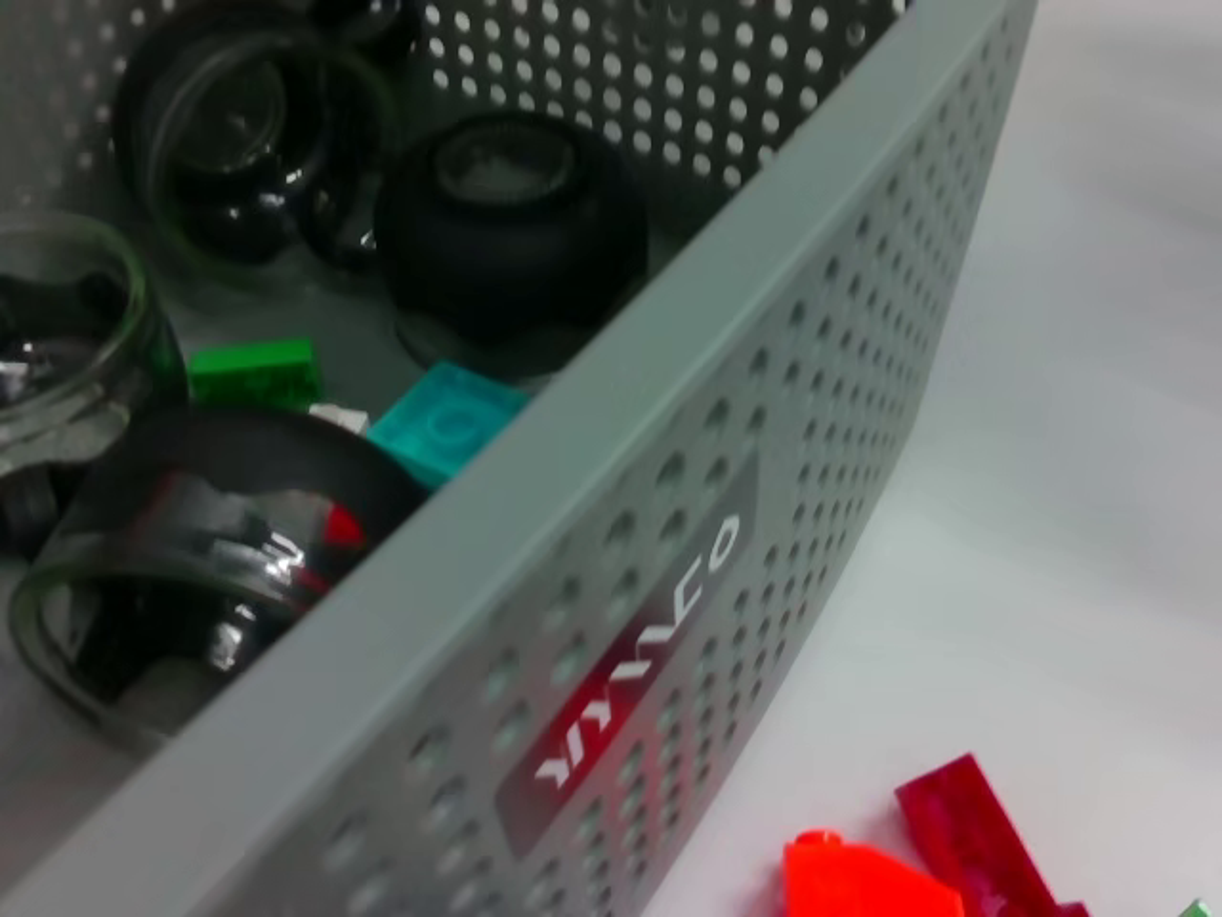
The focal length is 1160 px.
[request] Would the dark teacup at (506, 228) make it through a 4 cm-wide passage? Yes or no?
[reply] No
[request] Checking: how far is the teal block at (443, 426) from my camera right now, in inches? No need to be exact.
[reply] 12 in
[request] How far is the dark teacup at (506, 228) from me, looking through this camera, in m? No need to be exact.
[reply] 0.29 m
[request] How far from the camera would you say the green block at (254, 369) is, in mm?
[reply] 306 mm
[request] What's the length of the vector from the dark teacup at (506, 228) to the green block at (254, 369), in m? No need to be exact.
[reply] 0.08 m
